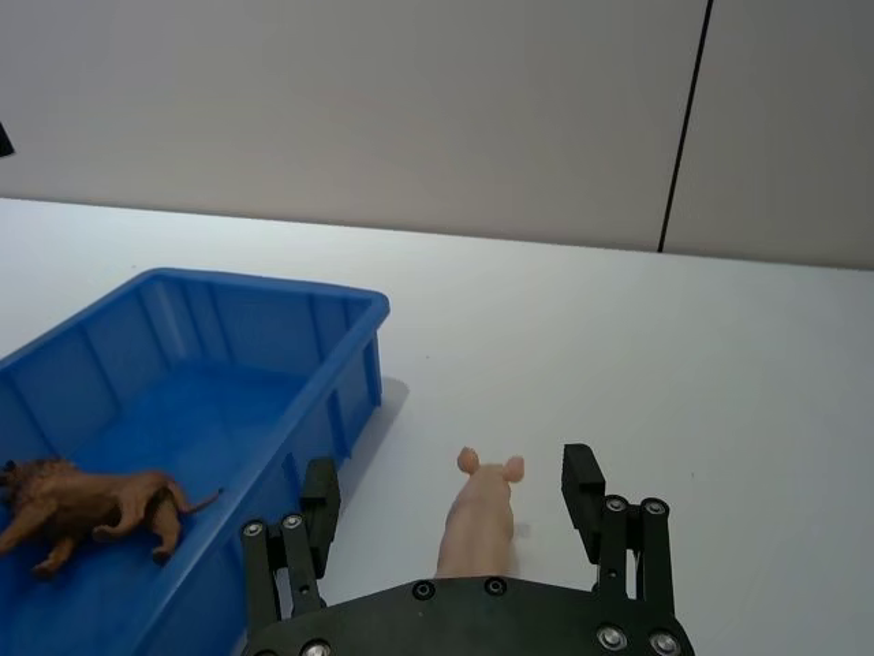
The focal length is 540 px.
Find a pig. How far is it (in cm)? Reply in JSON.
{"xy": [478, 525], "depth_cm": 21.5}
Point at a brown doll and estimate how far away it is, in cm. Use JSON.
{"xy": [89, 507], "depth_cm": 25.2}
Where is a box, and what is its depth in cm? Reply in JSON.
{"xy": [343, 371], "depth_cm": 27.3}
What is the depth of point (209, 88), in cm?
55.5
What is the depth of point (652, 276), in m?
0.476
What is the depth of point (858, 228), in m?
0.469
